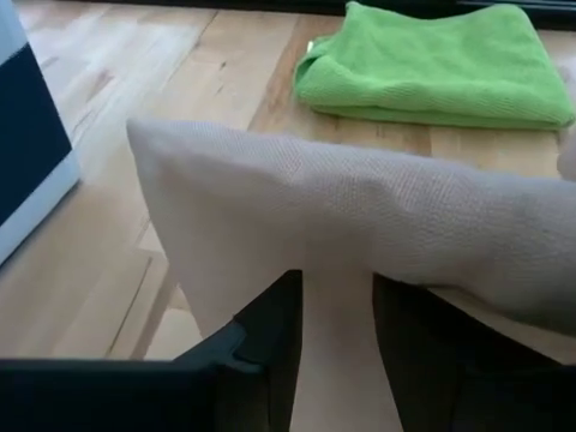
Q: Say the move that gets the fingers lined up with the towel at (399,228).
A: Aligning the claw with the towel at (399,228) in the gripper frame takes 10mm right and 25mm up.
